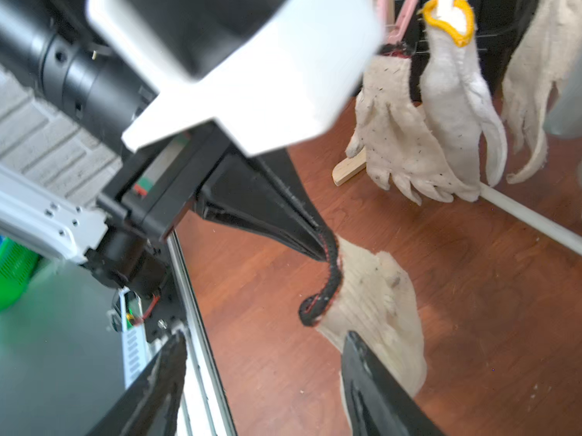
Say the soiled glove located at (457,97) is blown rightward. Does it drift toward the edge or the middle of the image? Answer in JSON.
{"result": "the edge"}
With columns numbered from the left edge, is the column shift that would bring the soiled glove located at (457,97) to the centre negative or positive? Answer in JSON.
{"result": "negative"}
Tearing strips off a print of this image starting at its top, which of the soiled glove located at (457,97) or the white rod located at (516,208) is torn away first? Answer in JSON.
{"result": "the soiled glove"}
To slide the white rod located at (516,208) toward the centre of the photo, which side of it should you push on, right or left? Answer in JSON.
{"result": "right"}
